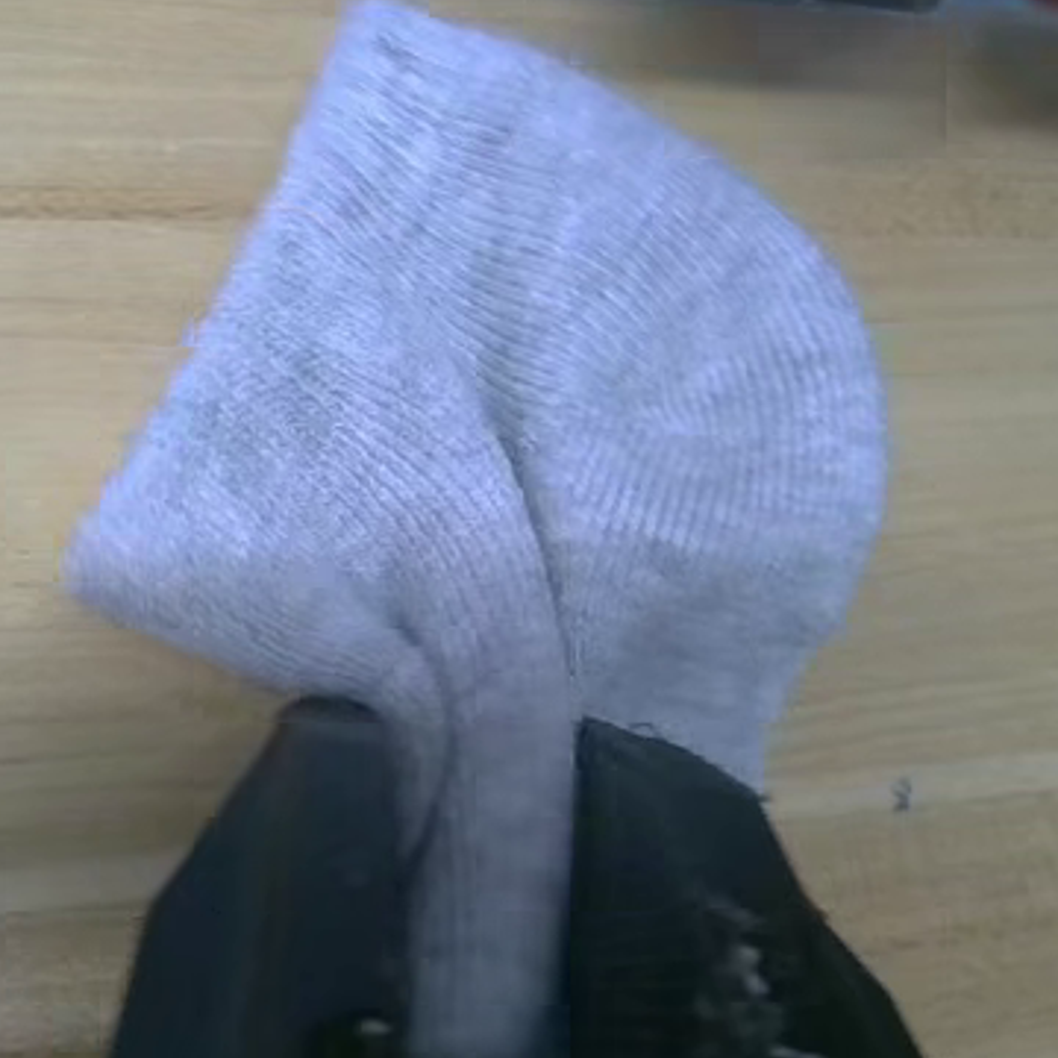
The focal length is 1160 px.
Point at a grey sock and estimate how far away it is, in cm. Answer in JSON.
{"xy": [512, 501], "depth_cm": 9.6}
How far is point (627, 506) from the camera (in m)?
0.101
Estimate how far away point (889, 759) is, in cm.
13.3
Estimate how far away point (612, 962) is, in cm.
7.8
